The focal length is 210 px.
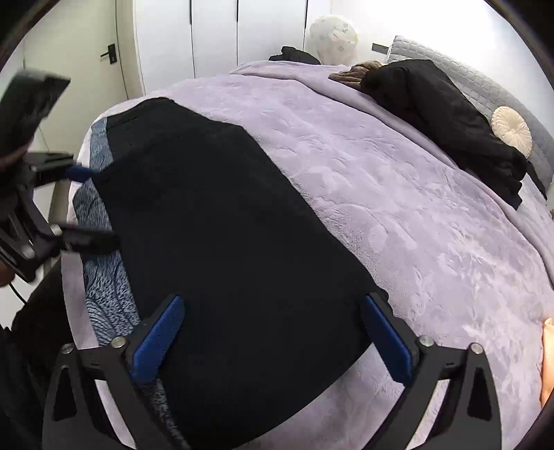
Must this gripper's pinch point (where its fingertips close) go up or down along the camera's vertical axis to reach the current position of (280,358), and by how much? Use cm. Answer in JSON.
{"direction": "down", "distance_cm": 3.2}

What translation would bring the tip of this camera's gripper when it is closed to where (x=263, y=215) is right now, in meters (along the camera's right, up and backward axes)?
(-0.008, 0.050, -0.029)

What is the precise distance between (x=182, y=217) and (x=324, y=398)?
0.514 ft

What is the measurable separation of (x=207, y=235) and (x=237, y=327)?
0.219ft

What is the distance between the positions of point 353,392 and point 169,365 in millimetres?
108

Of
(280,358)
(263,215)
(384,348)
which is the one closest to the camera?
(384,348)

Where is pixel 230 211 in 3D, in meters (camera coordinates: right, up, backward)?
(-0.032, 0.017, -0.158)

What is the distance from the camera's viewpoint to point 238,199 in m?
0.166

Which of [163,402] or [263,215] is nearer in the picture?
[163,402]

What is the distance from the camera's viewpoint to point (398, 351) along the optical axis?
0.067 meters

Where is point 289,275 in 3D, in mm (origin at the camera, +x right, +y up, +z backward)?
(11, -26, -132)

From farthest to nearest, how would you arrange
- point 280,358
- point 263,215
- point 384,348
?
1. point 263,215
2. point 280,358
3. point 384,348

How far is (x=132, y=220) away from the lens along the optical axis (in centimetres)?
14.7

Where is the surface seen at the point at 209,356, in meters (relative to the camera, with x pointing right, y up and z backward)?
(-0.035, -0.068, -0.101)

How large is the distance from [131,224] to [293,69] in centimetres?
57.7

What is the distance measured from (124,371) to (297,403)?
0.298 feet

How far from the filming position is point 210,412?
8.3 cm

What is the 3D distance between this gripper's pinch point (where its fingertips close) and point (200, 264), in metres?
0.051

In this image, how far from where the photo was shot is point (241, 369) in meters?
0.099

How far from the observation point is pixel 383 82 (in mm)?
335

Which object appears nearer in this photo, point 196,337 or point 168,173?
point 196,337

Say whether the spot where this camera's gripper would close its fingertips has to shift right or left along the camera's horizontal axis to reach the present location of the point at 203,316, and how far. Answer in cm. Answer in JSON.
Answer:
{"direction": "left", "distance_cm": 4.2}

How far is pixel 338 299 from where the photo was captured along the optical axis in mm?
124

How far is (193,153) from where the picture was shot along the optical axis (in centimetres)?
19.9

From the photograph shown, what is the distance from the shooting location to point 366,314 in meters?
0.108

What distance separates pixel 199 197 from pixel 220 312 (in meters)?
0.094
